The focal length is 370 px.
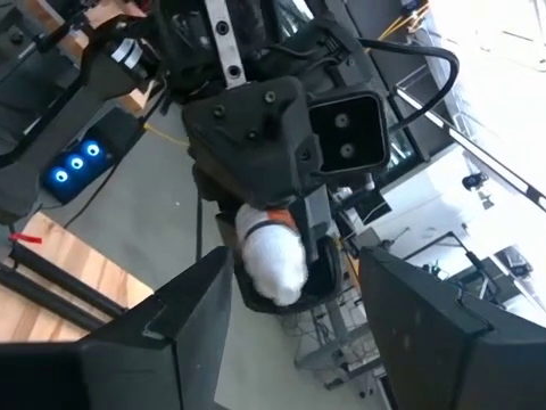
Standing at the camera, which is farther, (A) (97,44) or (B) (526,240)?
(B) (526,240)

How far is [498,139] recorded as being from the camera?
427.1 centimetres

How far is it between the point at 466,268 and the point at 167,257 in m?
3.465

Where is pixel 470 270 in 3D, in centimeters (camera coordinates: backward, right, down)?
(-423.4, 225.5, 74.7)

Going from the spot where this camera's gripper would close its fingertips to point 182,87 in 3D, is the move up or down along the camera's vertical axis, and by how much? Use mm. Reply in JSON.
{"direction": "up", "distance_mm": 77}

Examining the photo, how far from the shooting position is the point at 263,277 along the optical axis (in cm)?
10.7

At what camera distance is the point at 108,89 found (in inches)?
19.25

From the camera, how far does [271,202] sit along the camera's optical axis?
12.4cm

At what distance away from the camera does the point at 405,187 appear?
4596mm

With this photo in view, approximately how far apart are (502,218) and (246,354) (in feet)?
11.289

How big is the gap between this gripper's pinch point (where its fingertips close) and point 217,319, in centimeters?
3.4

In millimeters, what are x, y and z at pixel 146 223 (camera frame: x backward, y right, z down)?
(-2656, -915, 135)

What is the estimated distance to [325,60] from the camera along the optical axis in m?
0.254

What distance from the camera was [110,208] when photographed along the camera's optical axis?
238.5cm

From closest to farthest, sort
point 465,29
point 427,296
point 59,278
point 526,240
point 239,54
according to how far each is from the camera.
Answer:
point 427,296, point 239,54, point 59,278, point 465,29, point 526,240

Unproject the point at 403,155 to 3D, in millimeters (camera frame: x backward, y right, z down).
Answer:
(-4585, 1611, -614)

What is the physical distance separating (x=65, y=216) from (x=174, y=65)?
2.149 meters

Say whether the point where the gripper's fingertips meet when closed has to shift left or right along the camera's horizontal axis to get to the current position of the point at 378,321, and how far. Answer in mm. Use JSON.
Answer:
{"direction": "right", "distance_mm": 19}

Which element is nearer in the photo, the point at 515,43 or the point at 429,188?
the point at 515,43

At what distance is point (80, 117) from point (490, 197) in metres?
4.856

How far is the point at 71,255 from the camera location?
72.5 centimetres

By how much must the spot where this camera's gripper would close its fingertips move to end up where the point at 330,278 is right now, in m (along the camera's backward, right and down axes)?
(-0.113, 0.025, 0.026)

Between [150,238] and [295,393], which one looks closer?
[150,238]

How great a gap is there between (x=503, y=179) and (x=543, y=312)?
1.656m

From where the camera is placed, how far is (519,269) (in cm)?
428.4

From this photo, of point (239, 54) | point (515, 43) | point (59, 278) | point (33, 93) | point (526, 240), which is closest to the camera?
point (239, 54)

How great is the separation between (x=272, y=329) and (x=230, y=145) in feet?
11.288
